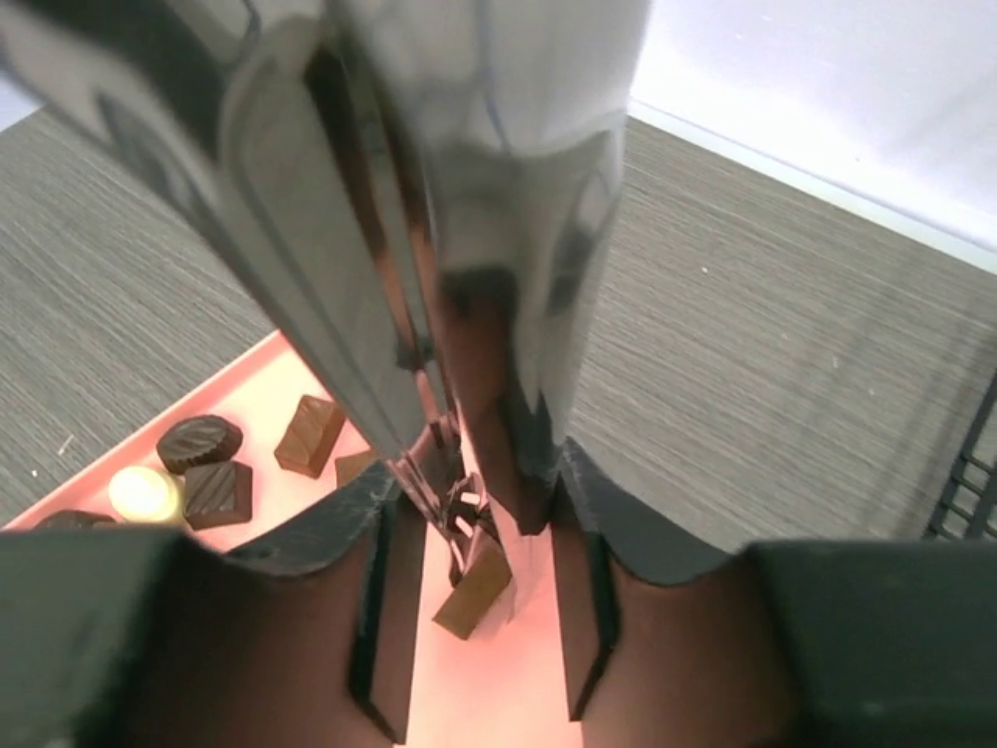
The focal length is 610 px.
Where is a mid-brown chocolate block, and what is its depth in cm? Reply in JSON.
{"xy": [302, 452], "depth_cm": 27.3}
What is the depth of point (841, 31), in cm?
32.7
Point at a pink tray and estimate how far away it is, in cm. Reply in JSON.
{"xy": [510, 670], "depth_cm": 23.9}
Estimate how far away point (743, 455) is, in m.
0.285
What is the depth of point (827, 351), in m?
0.312
